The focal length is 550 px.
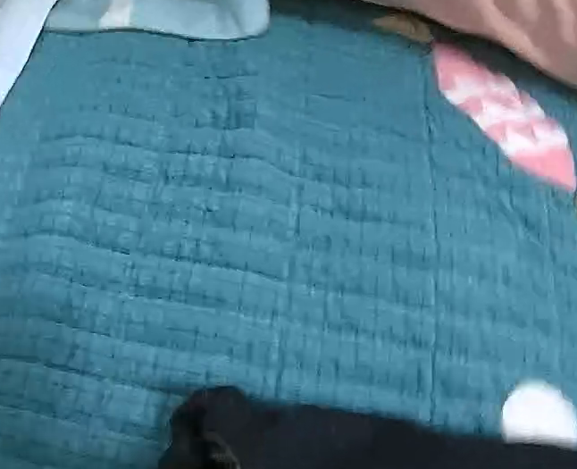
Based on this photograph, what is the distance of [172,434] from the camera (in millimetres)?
173

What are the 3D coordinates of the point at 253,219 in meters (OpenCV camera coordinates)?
(-0.015, -0.007, 0.242)

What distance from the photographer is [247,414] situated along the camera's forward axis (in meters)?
0.181

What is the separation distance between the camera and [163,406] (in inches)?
7.57

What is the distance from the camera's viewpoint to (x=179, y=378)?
7.84 inches

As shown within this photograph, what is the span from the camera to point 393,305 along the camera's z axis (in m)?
0.230

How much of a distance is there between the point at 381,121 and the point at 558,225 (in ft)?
0.356

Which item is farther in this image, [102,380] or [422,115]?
[422,115]

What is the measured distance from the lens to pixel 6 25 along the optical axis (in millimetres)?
273

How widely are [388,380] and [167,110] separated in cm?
16.6

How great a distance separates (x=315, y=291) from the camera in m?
0.228

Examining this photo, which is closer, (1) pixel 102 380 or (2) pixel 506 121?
(1) pixel 102 380

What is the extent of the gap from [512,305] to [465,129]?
103 mm

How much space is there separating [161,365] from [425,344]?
0.361 feet

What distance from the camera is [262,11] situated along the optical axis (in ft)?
0.980

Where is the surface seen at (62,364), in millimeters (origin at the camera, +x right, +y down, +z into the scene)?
(-87, 49, 194)

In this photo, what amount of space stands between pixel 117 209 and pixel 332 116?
0.120 metres

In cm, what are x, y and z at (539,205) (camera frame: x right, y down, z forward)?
(13.6, -2.2, 27.6)

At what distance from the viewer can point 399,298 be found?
0.232 meters

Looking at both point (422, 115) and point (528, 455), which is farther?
point (422, 115)

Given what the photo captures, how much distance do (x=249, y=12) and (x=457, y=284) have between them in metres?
0.183
